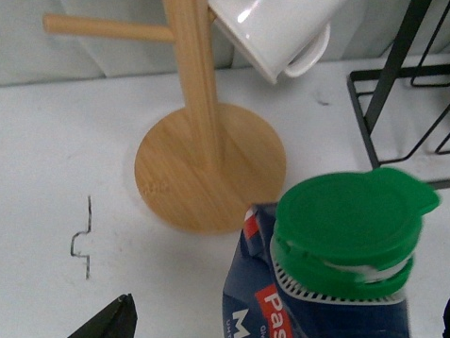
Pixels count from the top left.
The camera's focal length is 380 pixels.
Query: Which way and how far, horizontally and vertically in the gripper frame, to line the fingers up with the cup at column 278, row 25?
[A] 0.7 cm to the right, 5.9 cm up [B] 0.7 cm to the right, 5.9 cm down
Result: [A] 0.7 cm to the right, 5.9 cm up
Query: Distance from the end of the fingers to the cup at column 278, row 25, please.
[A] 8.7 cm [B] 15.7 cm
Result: [B] 15.7 cm
